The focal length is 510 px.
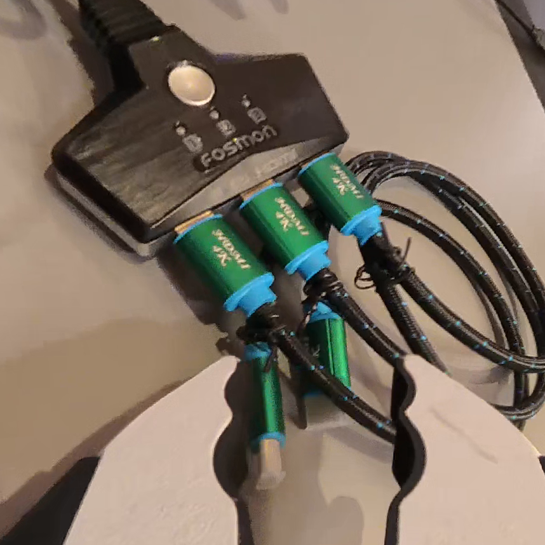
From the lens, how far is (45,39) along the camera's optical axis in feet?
0.699

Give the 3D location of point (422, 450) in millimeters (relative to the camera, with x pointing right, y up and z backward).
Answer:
(28, -33, -87)

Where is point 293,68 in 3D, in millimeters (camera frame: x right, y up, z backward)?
(9, 68, -206)

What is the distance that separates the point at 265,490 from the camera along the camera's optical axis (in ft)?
0.495

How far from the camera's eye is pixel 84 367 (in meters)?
0.151

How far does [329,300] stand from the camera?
0.172m

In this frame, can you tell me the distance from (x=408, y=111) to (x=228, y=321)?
7.17 inches

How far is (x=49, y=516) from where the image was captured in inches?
3.06

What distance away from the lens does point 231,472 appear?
9.5 cm

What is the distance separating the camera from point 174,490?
81 mm

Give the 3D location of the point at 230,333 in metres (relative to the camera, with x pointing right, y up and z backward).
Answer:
(-0.014, -0.022, -0.178)

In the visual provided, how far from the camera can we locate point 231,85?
0.192 meters

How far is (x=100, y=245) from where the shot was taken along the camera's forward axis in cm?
17.6
